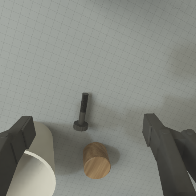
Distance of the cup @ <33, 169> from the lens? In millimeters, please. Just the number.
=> 225
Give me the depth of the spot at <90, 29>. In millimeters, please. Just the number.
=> 206
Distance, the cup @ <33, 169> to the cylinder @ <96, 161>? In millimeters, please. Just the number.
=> 79
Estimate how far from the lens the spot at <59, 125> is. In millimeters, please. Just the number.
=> 240
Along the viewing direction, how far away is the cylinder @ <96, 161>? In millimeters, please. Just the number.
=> 223
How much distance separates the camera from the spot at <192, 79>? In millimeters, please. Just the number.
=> 242
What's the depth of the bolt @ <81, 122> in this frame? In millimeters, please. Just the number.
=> 227
